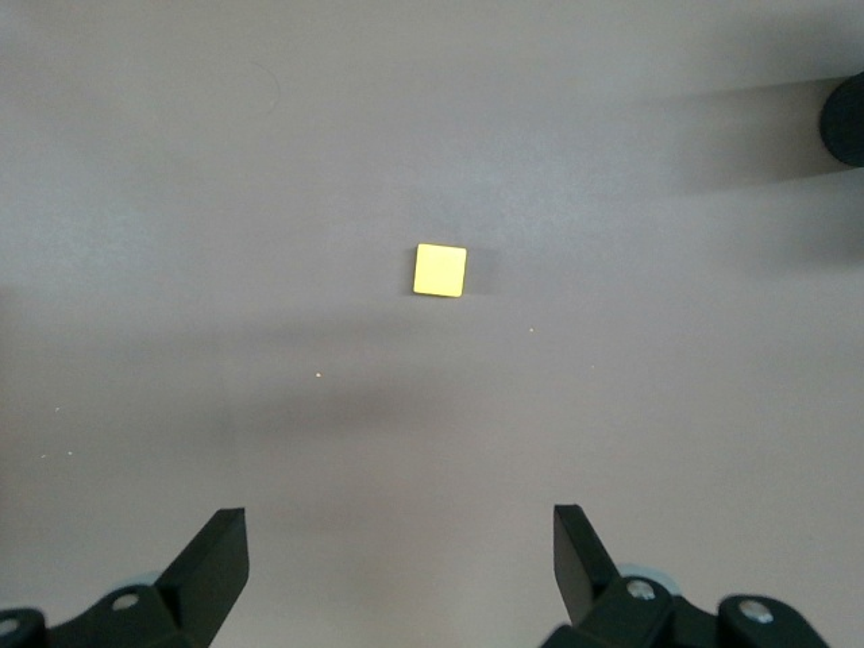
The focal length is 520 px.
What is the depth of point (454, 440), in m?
0.61
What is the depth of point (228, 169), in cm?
56.5
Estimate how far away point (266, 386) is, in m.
0.60
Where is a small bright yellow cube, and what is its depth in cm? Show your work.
Pixel: (439, 276)
Endpoints: (437, 294), (443, 246)
Size in the image = sqrt((443 - 437)^2 + (294 - 246)^2) = 48 px
Physical size ≈ 5.0 cm
Depth = focal length * physical size / size in the image = 520 * 5.0 / 48 = 54.2 cm
